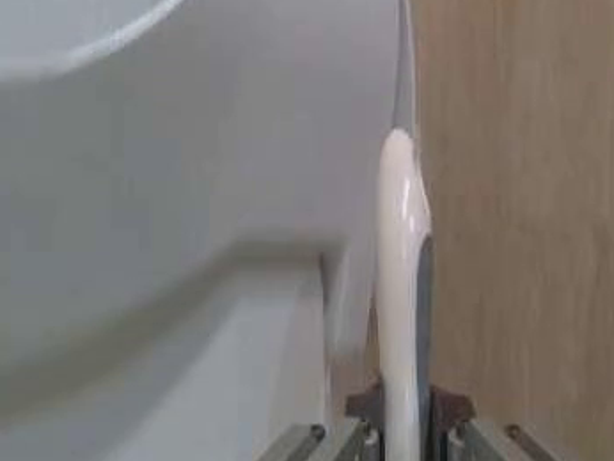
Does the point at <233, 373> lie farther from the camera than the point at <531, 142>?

nope

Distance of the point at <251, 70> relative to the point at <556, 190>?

0.365m

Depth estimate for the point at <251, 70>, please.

0.246m

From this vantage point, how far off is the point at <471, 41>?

0.581m

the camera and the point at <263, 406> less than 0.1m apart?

nope

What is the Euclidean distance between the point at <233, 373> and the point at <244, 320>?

0.019m

